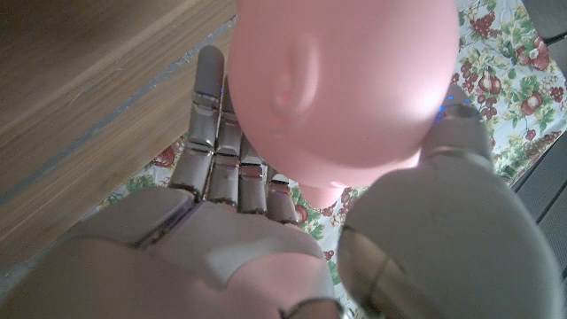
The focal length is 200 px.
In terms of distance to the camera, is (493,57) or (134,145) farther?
(493,57)

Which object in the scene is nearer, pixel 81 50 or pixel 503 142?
pixel 81 50

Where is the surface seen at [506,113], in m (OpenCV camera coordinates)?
(0.777, -0.173, 0.703)

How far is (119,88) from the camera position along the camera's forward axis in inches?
10.55

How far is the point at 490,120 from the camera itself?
696 mm

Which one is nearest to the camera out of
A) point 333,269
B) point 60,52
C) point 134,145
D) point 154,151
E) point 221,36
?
point 60,52

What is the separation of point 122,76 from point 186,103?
0.563ft

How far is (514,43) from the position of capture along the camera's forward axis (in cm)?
72.1

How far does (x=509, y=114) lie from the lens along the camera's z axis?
70.5cm

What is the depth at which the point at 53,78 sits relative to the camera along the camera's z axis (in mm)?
200

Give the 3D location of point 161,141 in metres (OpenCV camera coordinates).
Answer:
(-0.309, -0.058, 0.489)

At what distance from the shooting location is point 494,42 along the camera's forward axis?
2.340 ft

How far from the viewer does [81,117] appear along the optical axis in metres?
0.262

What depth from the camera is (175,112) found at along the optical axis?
42.7 cm

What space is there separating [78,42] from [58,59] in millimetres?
25

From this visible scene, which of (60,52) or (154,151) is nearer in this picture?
(60,52)

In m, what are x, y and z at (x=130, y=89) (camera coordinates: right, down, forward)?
(-0.222, -0.102, 0.282)

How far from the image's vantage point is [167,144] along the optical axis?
1.748 feet

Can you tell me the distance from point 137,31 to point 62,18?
6.5 centimetres

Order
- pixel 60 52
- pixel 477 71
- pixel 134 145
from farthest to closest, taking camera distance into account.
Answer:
pixel 477 71, pixel 134 145, pixel 60 52

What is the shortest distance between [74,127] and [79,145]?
50 millimetres

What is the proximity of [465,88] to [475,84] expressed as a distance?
0.041m

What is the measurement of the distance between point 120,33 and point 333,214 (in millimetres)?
592
